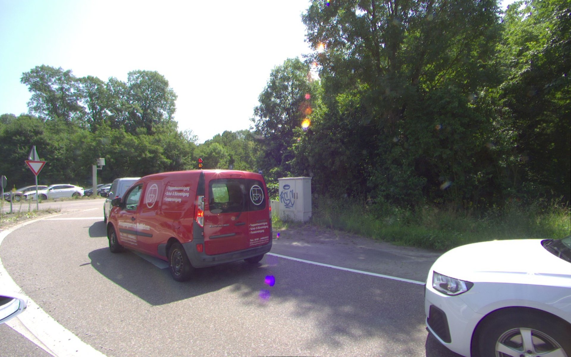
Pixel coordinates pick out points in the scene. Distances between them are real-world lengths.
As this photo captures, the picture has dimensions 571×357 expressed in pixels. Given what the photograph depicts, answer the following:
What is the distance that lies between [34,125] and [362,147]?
175 feet

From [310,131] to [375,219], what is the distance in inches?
212

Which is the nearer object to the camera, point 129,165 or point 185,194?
point 185,194

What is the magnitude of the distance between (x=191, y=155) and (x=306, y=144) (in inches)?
2002

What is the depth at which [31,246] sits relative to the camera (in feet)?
24.3

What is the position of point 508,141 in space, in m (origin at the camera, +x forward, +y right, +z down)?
(10.50, 8.01, -1.46)

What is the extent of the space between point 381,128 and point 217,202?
922cm

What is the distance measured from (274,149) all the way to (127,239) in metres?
14.5

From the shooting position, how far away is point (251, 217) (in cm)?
509

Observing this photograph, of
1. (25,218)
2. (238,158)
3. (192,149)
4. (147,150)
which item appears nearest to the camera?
(25,218)

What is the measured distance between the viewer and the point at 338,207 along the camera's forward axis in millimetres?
11335

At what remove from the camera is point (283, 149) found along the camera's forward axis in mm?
19314

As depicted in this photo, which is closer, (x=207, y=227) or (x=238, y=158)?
(x=207, y=227)

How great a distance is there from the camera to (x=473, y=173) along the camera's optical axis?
11.0 m

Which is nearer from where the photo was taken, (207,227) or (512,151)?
(207,227)

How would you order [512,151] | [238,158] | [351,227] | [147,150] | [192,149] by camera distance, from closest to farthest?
[351,227], [512,151], [147,150], [192,149], [238,158]

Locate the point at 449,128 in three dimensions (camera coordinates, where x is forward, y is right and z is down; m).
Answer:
(9.86, 5.53, -1.81)

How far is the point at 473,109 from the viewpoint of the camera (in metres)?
10.6

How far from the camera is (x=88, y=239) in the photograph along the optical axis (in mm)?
8468

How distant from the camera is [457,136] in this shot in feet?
35.3

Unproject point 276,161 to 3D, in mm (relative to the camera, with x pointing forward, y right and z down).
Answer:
(20054, -631, -1459)

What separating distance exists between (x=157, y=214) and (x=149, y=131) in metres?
61.2

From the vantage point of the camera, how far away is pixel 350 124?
1294 centimetres
